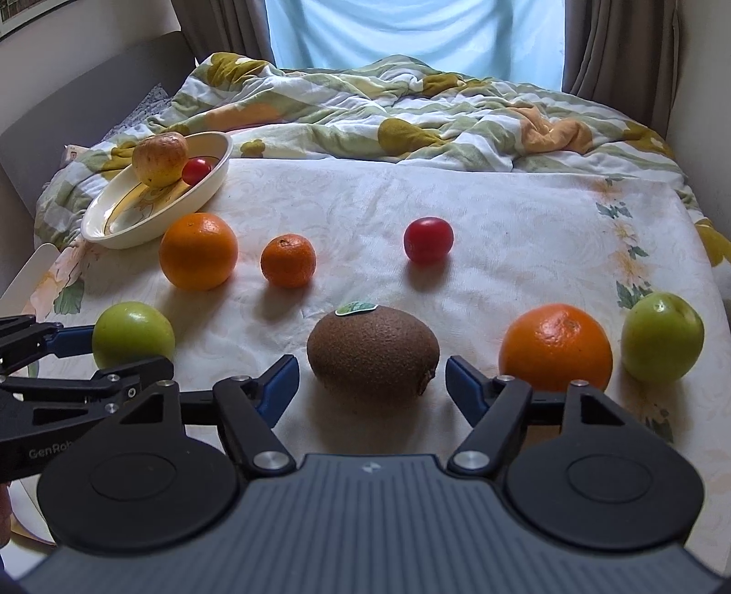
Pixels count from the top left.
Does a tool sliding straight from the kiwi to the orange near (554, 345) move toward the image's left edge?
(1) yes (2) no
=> 2
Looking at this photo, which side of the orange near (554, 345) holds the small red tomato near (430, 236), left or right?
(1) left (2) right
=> 1
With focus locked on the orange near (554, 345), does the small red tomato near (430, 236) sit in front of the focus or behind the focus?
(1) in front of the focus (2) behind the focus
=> 2
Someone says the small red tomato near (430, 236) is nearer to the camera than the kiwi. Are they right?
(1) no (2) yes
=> 1
